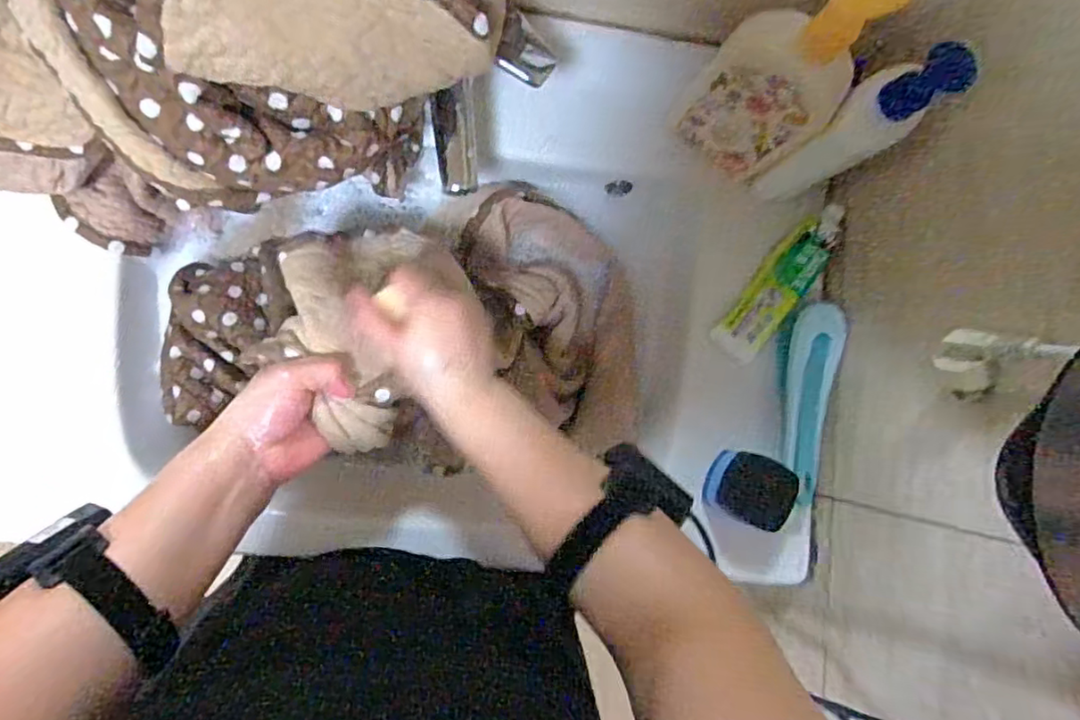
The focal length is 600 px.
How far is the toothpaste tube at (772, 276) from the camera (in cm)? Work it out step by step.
Endpoints: (839, 204), (728, 354)
Real span ~ 18.1 cm
Apparent span = sqrt((839 - 728)**2 + (354 - 204)**2) = 187 px
Distance from the camera = focal length * real span / apparent span = 600 * 18.1 / 187 = 58.1 cm
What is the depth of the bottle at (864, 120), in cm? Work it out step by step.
Endpoints: (763, 198), (968, 45)
Real span ~ 21.6 cm
Apparent span = sqrt((968 - 763)**2 + (198 - 45)**2) = 256 px
Distance from the camera = focal length * real span / apparent span = 600 * 21.6 / 256 = 50.6 cm
